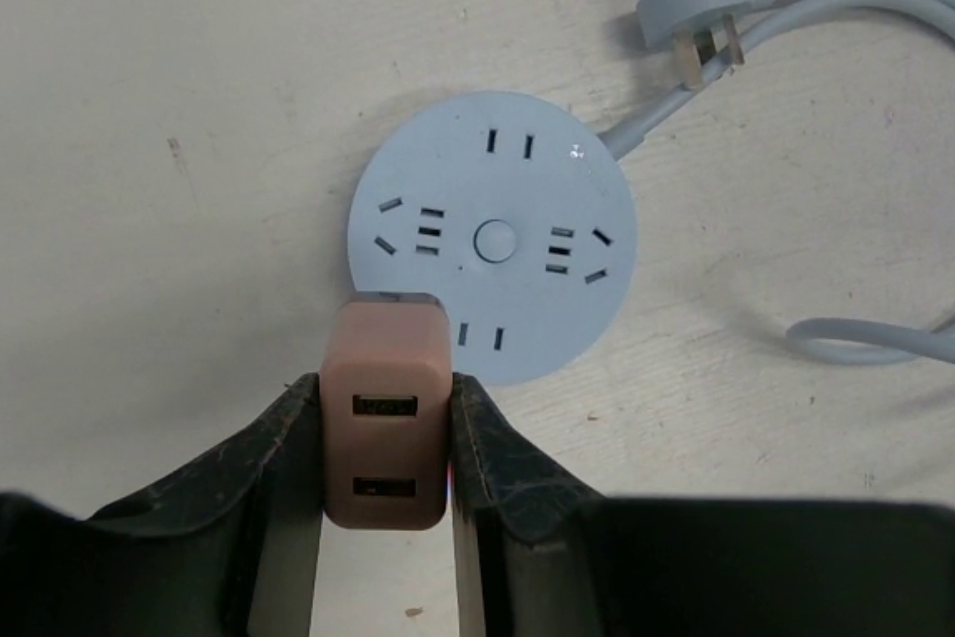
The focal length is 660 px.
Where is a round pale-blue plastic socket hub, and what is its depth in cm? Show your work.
Position in the image: (491, 238)
Edges: (389, 139), (609, 321)
Size in pixels = √((609 - 389)² + (321 - 139)²) = 286 px
Physical size ≈ 9.8 cm
Depth = focal length · physical size / size in pixels = 660 · 9.8 / 286 = 22.6 cm
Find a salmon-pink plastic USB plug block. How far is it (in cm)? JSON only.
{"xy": [386, 436], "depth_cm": 12.8}
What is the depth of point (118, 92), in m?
0.235
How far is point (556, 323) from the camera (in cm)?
22.7
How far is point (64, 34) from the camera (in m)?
0.231
